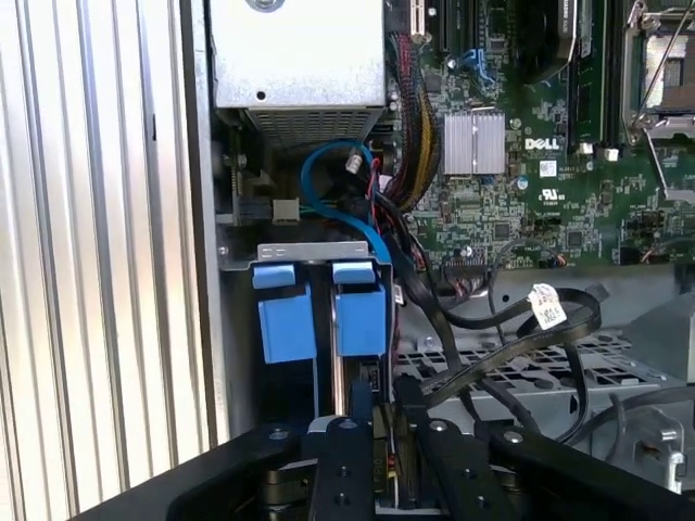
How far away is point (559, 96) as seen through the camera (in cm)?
30.8

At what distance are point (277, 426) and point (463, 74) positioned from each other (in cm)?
27.7

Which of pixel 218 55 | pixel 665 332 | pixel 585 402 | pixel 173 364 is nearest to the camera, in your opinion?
pixel 218 55

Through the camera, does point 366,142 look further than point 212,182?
Yes

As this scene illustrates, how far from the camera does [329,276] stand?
17.8cm

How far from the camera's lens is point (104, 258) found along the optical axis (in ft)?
1.05

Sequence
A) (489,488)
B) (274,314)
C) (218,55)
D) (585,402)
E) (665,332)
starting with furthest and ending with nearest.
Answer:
(665,332), (585,402), (274,314), (218,55), (489,488)

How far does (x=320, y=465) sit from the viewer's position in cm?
9.1

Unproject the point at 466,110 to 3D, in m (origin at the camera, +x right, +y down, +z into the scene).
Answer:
(0.083, -0.110, 0.302)

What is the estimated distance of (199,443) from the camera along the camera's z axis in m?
0.34

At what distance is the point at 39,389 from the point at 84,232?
127mm

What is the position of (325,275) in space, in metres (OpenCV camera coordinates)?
(-0.010, 0.004, 0.179)

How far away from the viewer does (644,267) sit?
0.34 metres

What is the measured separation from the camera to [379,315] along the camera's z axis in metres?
0.18

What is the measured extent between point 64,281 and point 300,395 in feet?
0.67

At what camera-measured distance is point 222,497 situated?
0.293 feet

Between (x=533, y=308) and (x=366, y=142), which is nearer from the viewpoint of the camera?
(x=533, y=308)

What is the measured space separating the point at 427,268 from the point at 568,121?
15.1 centimetres

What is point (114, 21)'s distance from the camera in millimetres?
306

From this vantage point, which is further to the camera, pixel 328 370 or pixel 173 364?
pixel 173 364

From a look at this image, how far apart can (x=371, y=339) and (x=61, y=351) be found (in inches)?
10.85

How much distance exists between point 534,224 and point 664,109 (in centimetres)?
12.7

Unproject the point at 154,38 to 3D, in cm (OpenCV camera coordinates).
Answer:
(-14.1, -16.5, 30.9)
